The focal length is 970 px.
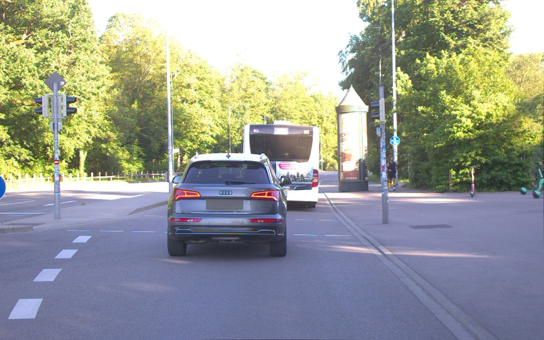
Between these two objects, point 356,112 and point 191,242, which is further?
point 356,112

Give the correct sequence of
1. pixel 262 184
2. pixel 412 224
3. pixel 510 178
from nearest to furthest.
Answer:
pixel 262 184 → pixel 412 224 → pixel 510 178

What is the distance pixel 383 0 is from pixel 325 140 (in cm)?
4566

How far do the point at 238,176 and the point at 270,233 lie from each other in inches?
38.8

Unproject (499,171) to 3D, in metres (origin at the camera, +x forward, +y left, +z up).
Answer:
(42.39, -10.03, -0.23)

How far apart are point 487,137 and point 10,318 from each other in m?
35.9

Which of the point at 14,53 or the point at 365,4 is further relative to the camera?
the point at 365,4

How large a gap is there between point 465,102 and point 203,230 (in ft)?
109

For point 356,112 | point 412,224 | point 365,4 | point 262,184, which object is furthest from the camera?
point 365,4

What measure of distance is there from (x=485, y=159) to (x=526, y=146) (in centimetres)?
188

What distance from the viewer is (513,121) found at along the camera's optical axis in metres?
41.8

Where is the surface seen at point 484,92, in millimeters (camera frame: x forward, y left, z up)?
(44944, -9942, 3389)

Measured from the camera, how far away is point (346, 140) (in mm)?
50098

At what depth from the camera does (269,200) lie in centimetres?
1425

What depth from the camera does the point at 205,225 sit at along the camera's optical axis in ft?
46.3

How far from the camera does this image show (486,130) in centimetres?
4242

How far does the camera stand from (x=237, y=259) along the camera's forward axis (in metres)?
14.4

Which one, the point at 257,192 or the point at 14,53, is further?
the point at 14,53

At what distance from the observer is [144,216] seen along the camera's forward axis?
24897 mm

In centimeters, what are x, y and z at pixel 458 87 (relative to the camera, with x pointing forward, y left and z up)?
(4799, -930, 390)

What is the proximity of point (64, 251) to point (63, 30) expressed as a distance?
65801 millimetres

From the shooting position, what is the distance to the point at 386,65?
7912 centimetres

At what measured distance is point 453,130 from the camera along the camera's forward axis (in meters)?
44.7
